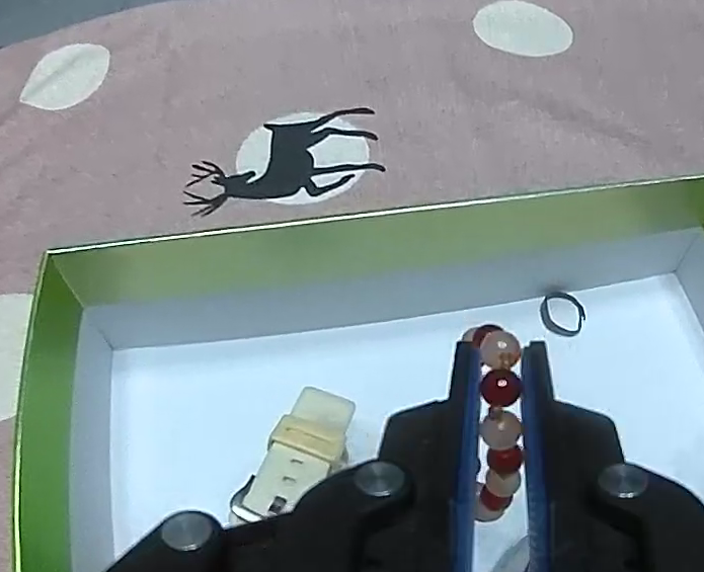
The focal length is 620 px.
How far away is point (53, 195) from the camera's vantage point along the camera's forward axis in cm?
32.3

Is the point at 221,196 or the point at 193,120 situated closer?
the point at 221,196

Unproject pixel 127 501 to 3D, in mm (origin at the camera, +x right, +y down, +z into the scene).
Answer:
(-94, 87, 231)

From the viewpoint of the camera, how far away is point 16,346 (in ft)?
0.892

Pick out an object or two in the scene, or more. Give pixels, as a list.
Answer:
- red-and-white bracelet (499, 419)

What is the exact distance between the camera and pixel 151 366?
0.263m

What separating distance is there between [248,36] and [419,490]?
37.2cm

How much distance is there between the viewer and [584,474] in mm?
80

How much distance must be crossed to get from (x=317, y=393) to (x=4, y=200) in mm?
238

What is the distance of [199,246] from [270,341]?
6.8 cm

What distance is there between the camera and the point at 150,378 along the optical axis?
0.854 feet

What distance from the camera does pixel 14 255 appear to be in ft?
0.989

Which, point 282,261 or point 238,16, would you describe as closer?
point 282,261

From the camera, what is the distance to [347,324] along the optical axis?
0.884 ft

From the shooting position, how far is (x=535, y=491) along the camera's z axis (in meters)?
0.080

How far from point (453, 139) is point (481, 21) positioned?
5.02 inches

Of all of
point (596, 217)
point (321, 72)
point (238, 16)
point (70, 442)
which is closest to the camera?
point (70, 442)

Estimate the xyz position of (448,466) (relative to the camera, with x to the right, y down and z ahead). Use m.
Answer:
(0.013, 0.027, 0.088)
